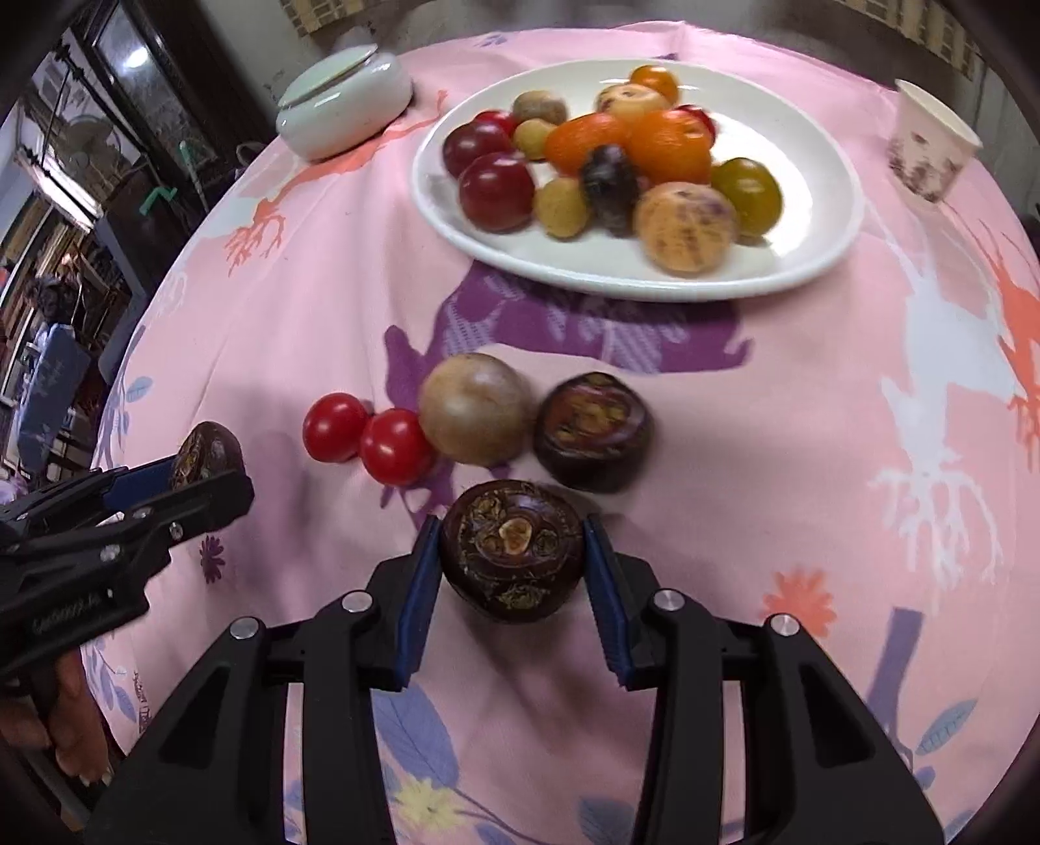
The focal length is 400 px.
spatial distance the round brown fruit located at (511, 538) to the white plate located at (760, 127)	29.2cm.
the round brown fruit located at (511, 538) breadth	4.2cm.
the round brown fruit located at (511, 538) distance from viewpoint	10.6cm.
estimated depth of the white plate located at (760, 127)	17.4cm.
